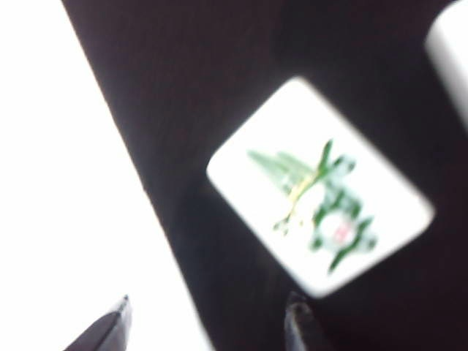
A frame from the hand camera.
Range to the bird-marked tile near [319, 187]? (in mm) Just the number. 72
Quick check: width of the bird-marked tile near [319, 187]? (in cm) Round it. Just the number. 4
